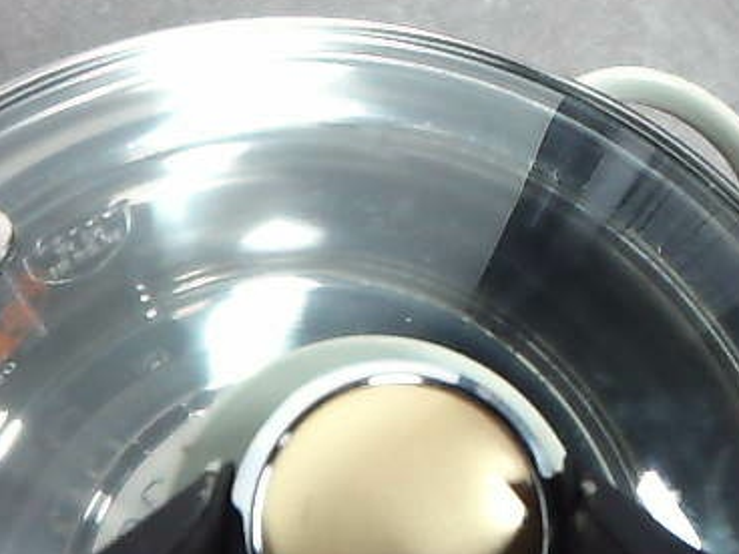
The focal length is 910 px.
[request] How far from the camera would you say the spot at pixel [468, 81] is? Roughly is fine. Use a full sentence.
[reply] The range from the camera to the spot at pixel [468, 81] is 22cm.
[request] Need the farther of the spot at pixel [681, 7] and the spot at pixel [667, 480] from the camera. Use a full sentence.
[reply] Ranking the spot at pixel [681, 7] and the spot at pixel [667, 480] by depth, the farther comes out as the spot at pixel [681, 7].
[request] Which is nearer in depth, the spot at pixel [541, 492] or the spot at pixel [645, 147]? Use a full sentence.
[reply] Weighing the spot at pixel [541, 492] against the spot at pixel [645, 147] for camera distance, the nearer is the spot at pixel [541, 492].
[request] Compute the depth of the lid @ [340, 225] in camera coordinates. Roughly is fine. Use a full sentence.
[reply] Seen from the camera, the lid @ [340, 225] lies at a depth of 23cm.
[request] What is the depth value of the spot at pixel [322, 332]? Roughly is fine. Tell me briefly.
[reply] The spot at pixel [322, 332] is at a depth of 24cm.
